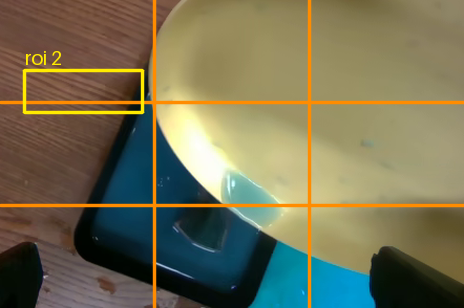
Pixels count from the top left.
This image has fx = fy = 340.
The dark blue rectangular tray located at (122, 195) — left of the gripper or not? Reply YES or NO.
YES.
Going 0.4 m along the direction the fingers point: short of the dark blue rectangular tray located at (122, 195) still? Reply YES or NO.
NO.
